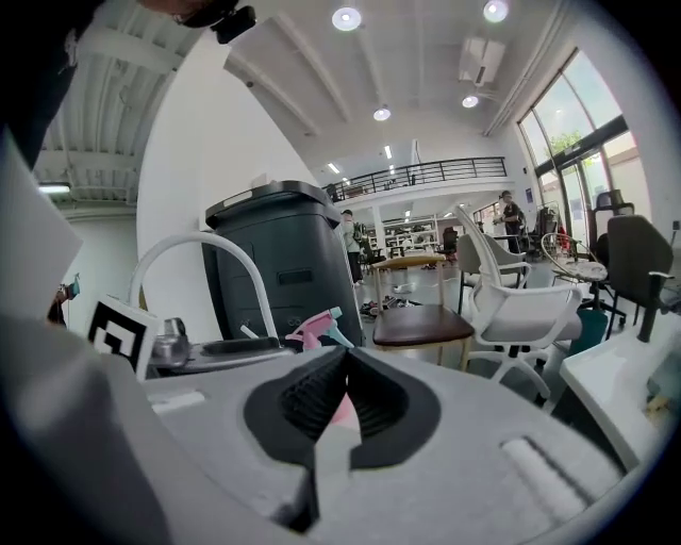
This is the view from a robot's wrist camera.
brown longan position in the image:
not in view
bottle in frame:
yes
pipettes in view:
no
